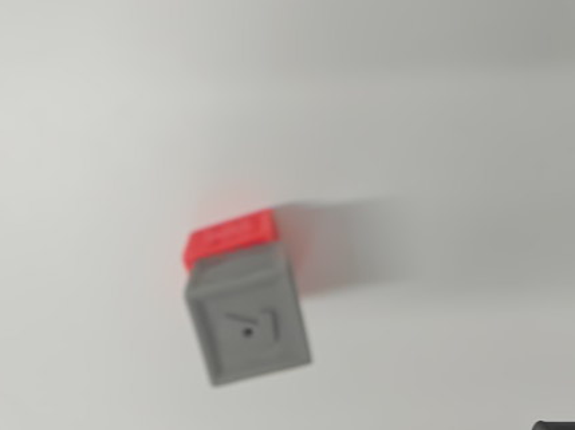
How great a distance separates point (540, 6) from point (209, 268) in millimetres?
246

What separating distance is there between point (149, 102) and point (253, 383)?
19.8 cm

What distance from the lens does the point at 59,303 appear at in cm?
44.0

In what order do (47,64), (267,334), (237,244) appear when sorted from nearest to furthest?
1. (267,334)
2. (237,244)
3. (47,64)

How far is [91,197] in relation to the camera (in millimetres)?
425

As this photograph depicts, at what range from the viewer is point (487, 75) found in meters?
0.42

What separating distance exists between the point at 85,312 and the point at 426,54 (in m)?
0.27

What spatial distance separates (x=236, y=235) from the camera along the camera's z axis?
0.40m

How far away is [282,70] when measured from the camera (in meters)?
0.41

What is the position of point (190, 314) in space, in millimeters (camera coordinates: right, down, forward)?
(-49, 50, 339)

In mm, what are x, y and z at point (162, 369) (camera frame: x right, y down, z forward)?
(-85, 105, 453)

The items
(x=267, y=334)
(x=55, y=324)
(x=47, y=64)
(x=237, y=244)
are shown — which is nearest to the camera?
(x=267, y=334)

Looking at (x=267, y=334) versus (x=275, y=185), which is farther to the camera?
(x=275, y=185)

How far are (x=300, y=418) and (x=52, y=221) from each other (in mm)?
213

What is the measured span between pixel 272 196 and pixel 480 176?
0.13 meters

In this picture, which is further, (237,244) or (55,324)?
(55,324)

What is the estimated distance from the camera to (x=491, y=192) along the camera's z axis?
43.4 cm

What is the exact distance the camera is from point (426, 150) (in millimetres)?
426

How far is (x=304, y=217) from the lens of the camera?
0.43m

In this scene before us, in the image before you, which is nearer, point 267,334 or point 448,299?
point 267,334

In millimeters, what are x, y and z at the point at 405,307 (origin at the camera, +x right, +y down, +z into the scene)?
(78, 61, 449)

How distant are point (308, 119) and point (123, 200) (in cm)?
12.6

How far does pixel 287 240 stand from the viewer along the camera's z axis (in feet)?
1.43
